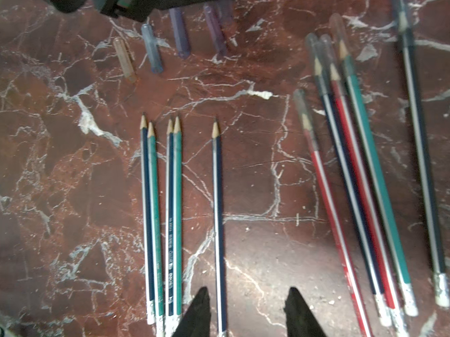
How much space is there between your fingertips and the pencils at column 173, row 215?
A: 128 mm B: 48 mm C: 79 mm D: 207 mm
A
State the up/down offset of the protective cover at column 153, row 49 from the gripper's pointing line in the end effector's frame.
A: 88 mm up B: 88 mm down
A
Estimate how much forward motion is left before the fingertips draw even with the protective cover at column 153, row 49.
A: 183 mm B: 126 mm C: 389 mm D: 267 mm
A
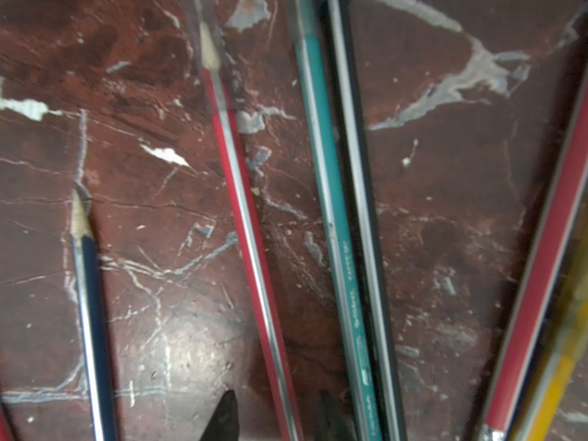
How much space is there between your fingertips and the pencils at column 238, row 195?
A: 61 mm B: 108 mm
A
